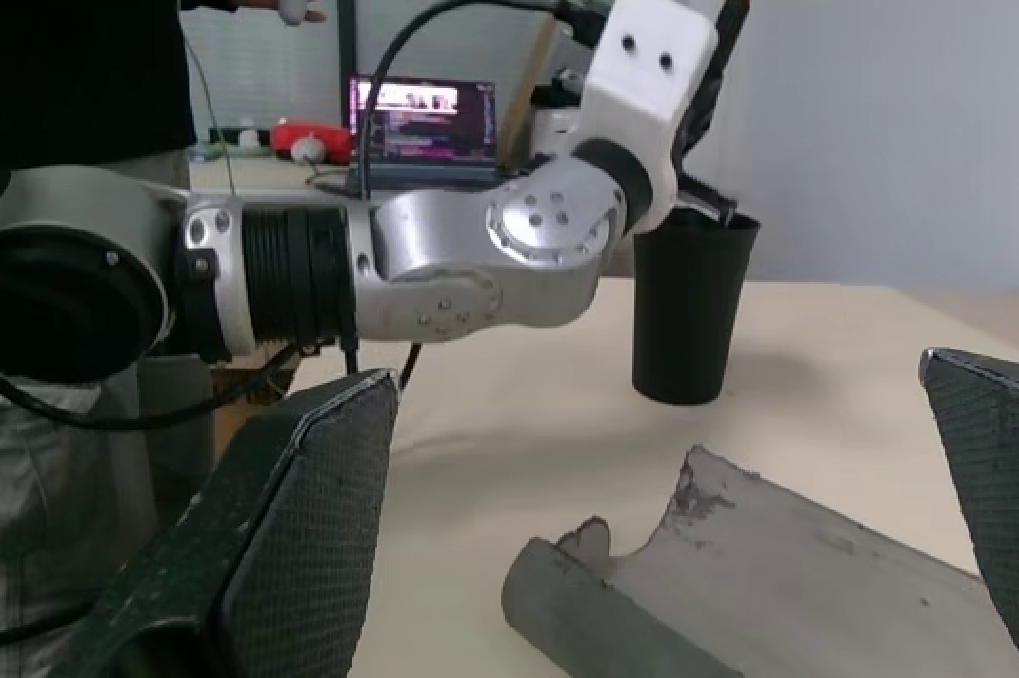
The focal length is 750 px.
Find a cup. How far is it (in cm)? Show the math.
Position in the image: (696, 332)
Edge pixels: (636, 293), (736, 317)
Apparent size = √((736 - 636)² + (317 - 293)²) = 103 px
True size ≈ 6.9 cm
Depth = focal length × true size / apparent size = 750 × 6.9 / 103 = 50.2 cm
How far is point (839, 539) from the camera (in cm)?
32.0
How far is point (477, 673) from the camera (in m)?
0.265
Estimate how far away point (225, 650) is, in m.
0.057
